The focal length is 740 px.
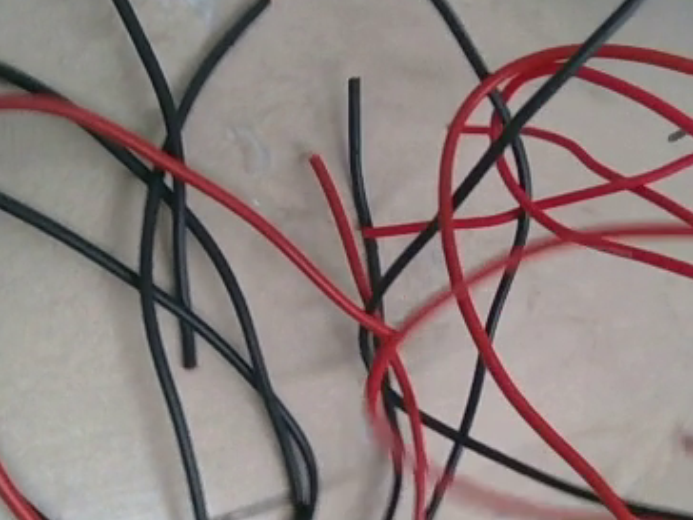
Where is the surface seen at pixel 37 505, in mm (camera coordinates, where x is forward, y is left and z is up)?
(160, 67, -53)

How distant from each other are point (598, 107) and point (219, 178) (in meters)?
0.181

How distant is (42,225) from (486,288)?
5.94 inches

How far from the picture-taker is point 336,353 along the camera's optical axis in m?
0.213

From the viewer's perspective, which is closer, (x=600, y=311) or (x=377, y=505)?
(x=377, y=505)

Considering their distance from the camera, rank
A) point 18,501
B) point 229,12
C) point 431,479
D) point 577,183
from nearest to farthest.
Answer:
point 18,501 → point 229,12 → point 431,479 → point 577,183

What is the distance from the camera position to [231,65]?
190 millimetres

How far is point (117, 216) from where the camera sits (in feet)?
0.560

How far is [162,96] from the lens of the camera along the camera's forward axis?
0.565 feet

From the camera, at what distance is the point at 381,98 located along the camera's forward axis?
0.734 ft

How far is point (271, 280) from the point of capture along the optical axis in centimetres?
19.8

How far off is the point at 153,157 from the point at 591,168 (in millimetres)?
190

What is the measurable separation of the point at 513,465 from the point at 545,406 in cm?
3.3

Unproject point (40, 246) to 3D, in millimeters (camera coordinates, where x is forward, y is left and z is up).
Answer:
(160, 65, 3)

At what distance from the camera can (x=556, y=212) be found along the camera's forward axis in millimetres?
282

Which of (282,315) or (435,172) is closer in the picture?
(282,315)

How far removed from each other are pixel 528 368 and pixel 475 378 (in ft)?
0.108

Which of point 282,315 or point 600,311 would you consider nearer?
point 282,315

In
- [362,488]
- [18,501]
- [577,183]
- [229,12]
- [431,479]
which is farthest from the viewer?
[577,183]

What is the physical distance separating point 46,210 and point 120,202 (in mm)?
17

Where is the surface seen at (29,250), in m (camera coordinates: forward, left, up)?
(0.158, 0.067, 0.002)

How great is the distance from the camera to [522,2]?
0.267 metres

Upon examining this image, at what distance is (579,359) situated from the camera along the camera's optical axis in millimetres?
295
